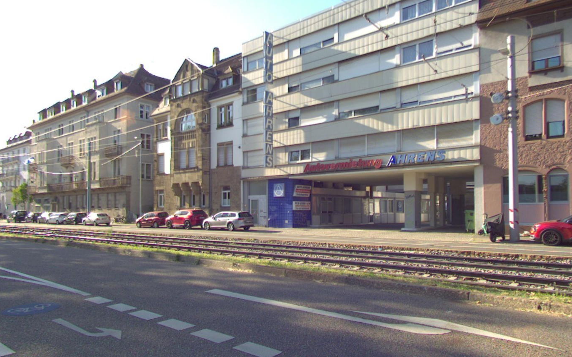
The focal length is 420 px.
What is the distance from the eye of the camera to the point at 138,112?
52.1m

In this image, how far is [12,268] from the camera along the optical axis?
32.1 ft

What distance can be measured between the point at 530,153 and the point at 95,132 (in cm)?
4870

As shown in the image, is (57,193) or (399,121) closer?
(399,121)

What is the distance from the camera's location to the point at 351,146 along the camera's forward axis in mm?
30194

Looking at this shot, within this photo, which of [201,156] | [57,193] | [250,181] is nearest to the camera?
[250,181]

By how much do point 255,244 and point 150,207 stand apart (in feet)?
121

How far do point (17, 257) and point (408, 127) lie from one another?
22667mm

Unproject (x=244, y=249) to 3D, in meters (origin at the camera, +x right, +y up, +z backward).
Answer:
(-1.70, -2.79, -16.73)

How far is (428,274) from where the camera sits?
33.9 ft

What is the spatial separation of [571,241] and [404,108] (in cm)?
1264

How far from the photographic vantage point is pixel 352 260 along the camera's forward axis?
12.6m

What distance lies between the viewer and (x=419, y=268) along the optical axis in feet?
34.6

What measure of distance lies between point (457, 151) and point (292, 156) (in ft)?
43.7

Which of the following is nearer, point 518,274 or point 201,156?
point 518,274

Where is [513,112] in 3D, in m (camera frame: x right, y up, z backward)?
(10.80, 3.02, -20.53)

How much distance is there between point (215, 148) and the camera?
39612 millimetres

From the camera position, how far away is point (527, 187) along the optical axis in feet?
97.2

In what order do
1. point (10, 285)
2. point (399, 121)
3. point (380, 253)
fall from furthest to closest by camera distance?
point (399, 121) → point (380, 253) → point (10, 285)

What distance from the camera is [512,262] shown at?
11982mm

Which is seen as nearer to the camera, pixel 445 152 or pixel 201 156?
pixel 445 152

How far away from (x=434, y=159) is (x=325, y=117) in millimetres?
8984

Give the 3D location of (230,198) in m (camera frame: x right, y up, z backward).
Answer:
(-5.10, -1.76, -37.93)
